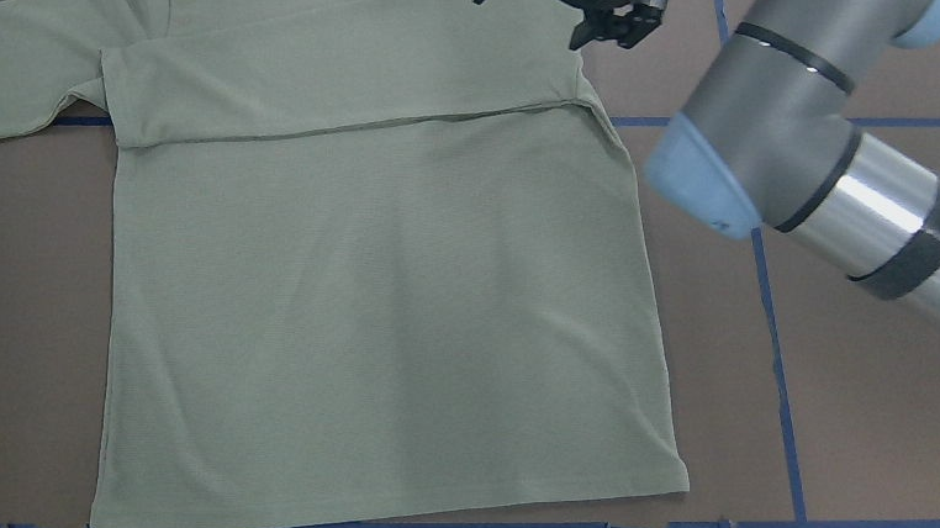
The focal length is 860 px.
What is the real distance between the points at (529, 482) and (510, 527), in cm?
4.2
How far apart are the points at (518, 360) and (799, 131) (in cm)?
39.0
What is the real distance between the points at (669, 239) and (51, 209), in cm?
61.6
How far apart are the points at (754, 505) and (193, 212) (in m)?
0.59
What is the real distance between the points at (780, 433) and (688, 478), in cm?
9.8
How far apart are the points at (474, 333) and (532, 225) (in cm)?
12.6
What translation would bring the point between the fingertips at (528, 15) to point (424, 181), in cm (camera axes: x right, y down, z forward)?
-8.0, 13.4, 14.0
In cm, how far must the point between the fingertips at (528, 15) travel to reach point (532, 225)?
21.8
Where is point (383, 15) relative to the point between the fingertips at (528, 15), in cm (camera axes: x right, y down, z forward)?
-12.2, -5.1, 20.8
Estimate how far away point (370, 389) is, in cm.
80.0
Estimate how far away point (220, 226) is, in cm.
85.4
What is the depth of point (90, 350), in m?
0.81
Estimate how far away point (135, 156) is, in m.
0.88
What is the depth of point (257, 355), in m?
0.81
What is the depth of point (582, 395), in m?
0.80
